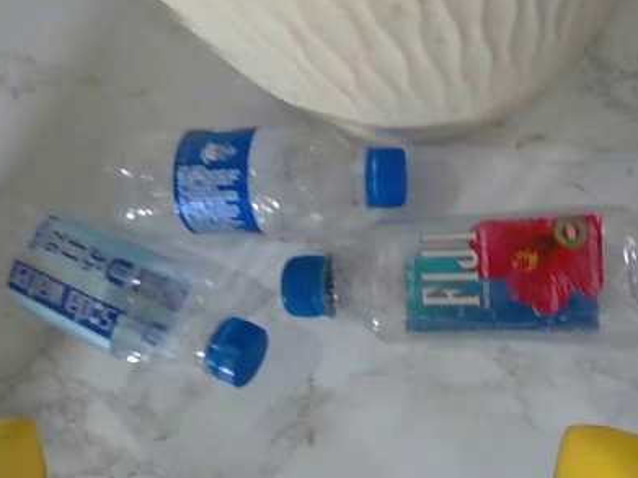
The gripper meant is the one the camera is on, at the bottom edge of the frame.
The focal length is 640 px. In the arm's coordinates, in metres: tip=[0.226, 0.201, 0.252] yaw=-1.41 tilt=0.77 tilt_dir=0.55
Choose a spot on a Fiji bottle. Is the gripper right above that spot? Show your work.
Fiji bottle: pixel (508, 278)
Where the gripper would land: (474, 410)
Offset right in the picture: about 0.023 m
Offset up in the picture: about 0.054 m
Picture right, in the arm's axes = (cos(yaw), sin(yaw)) = (cos(-1.41), sin(-1.41)) = (0.160, -0.987)
Picture up, in the arm's axes = (-sin(yaw), cos(yaw)) = (0.987, 0.160)
Move = offset right * picture right + offset up * picture up = 0.023 * (0.160, -0.987) + 0.054 * (0.987, 0.160) = (0.057, -0.014) m
Target = tip + move = (0.226, 0.201) + (0.057, -0.014) = (0.283, 0.187) m
Length of the move = sqrt(0.057^2 + (-0.014)^2) = 0.059 m
Lined up (within 0.02 m)? 0.059 >= 0.02, so no
